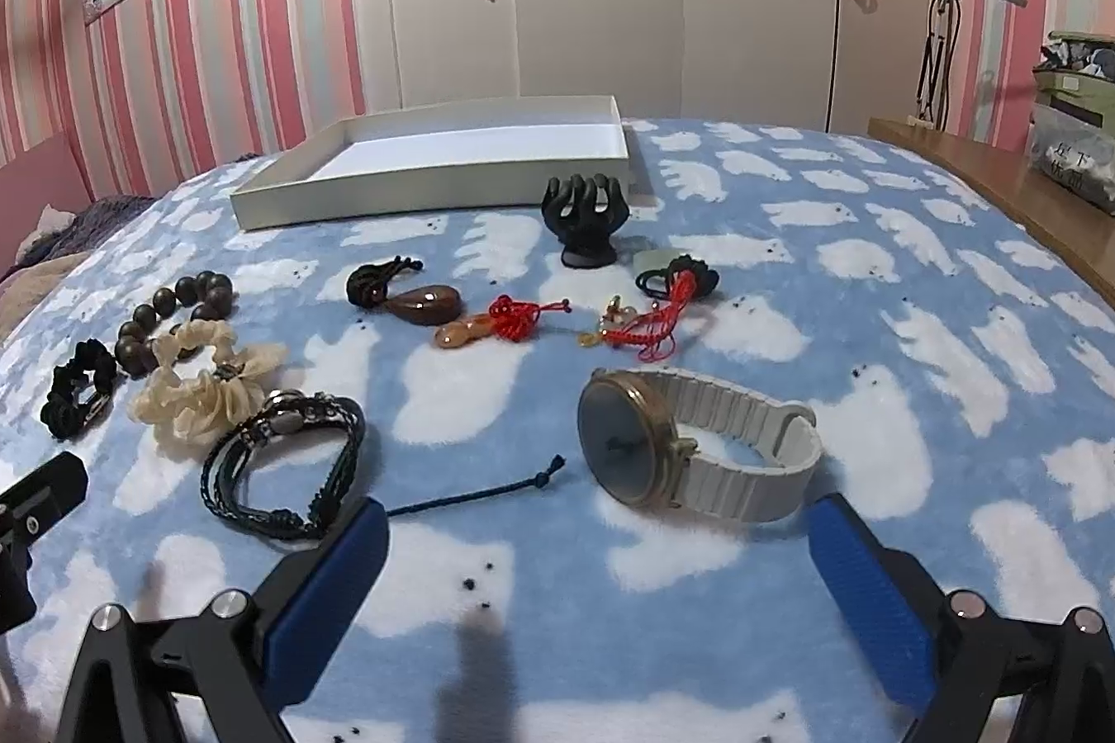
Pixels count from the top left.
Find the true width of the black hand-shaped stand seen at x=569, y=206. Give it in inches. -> 1.8 in
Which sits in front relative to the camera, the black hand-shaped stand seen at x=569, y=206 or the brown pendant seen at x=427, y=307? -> The brown pendant
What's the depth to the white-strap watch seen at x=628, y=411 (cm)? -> 14.7 cm
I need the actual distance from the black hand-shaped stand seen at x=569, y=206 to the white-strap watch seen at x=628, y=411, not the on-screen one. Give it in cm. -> 16.8 cm
